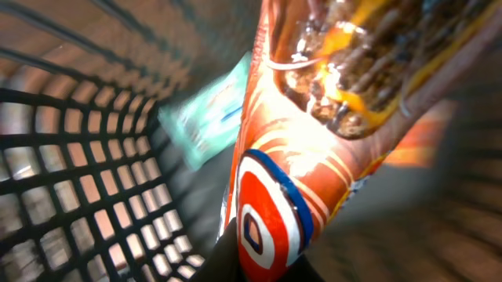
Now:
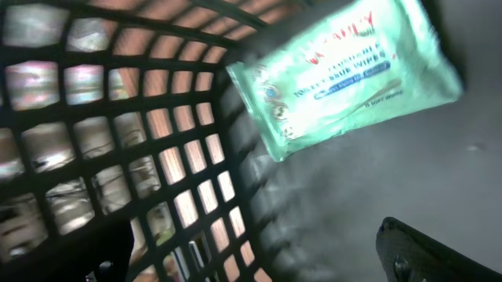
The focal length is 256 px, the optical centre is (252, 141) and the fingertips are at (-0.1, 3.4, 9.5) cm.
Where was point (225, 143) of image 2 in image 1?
[159, 164]
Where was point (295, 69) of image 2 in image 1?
[200, 111]
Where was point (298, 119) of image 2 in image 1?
[205, 139]
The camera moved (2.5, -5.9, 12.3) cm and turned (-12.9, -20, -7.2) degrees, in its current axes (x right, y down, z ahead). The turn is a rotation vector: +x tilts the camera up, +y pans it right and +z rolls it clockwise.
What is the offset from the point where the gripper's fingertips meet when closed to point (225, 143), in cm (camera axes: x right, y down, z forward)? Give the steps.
Match in image 1: (159, 164)
Lens distortion: small
Without the rotation = (159, 164) rotated by (12.9, 20, 7.2) degrees = (253, 100)
Parallax in y = 100 - 143 = -43 px
Pixels from centre = 100 - 141 = -41 px
Depth = (focal length × move down - pixels from centre × move ahead) / parallax = (256 × (-5.9) - (-41) × 12.3) / (-43) = (-1510.4 - (-504.3)) / (-43) = -1006.1 / (-43) = 23.4 cm
Right of the camera = (x - centre x) × depth / focal length = (225 - 252) × 23.4 / 256 = -2.5 cm
Down from the camera = (y - centre y) × depth / focal length = (143 - 141) × 23.4 / 256 = 0.2 cm
Offset = (right, down, depth) - fingertips = (-2.5, 0.2, 23.4) - (-0.1, 3.4, 9.5) = (-2.4, -3.2, 13.9) cm
Would the fingertips close on that exact spot? no
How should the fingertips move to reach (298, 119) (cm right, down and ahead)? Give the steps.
Match in image 1: (205, 139)
Lens distortion: small
Without the rotation = (205, 139) rotated by (12.9, 20, 7.2) degrees = (300, 80)
Parallax in y = 80 - 119 = -39 px
Pixels from centre = 80 - 141 = -61 px
Depth = (focal length × move down - pixels from centre × move ahead) / parallax = (256 × (-5.9) - (-61) × 12.3) / (-39) = (-1510.4 - (-750.3)) / (-39) = -760.1 / (-39) = 19.5 cm
Right of the camera = (x - centre x) × depth / focal length = (298 - 252) × 19.5 / 256 = 3.5 cm
Down from the camera = (y - centre y) × depth / focal length = (119 - 141) × 19.5 / 256 = -1.7 cm
Offset = (right, down, depth) - fingertips = (3.5, -1.7, 19.5) - (-0.1, 3.4, 9.5) = (3.6, -5.1, 10.0) cm
Would the fingertips close on that exact spot? no
